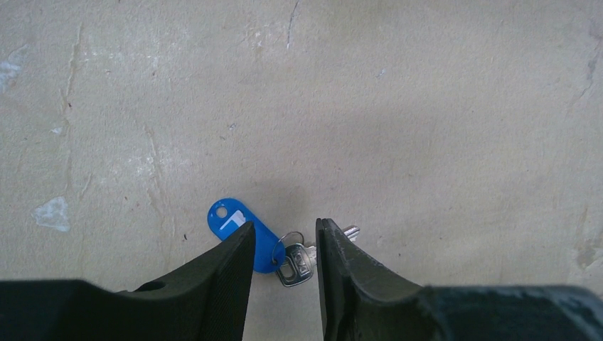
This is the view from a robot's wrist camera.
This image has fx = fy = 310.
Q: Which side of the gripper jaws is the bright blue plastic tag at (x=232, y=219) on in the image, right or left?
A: Left.
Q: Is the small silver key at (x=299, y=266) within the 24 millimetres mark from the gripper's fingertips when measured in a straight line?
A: No.
